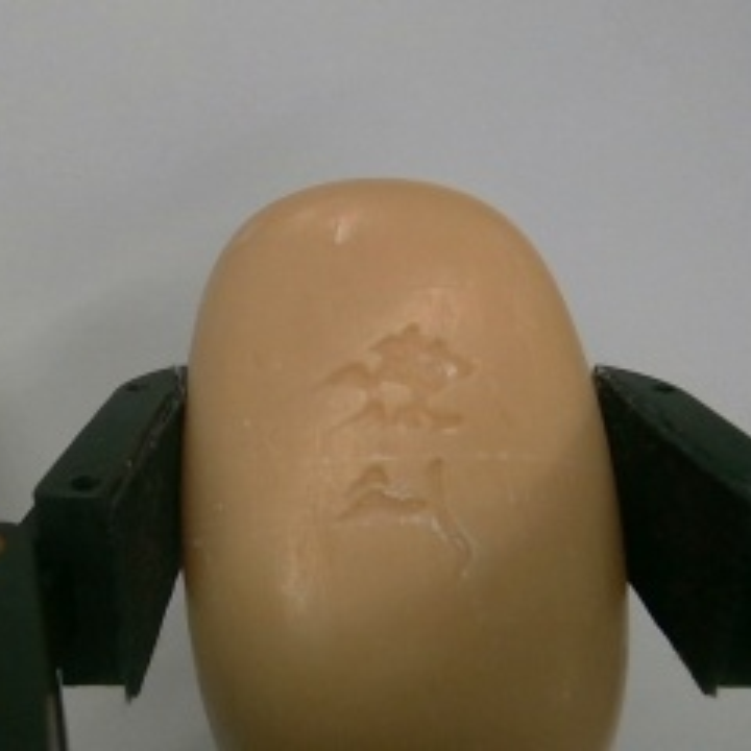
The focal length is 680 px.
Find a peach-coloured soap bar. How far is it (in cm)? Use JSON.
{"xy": [405, 555], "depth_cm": 7.3}
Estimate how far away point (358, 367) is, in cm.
8.1
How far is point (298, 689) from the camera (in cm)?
7.0
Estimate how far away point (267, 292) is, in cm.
8.7
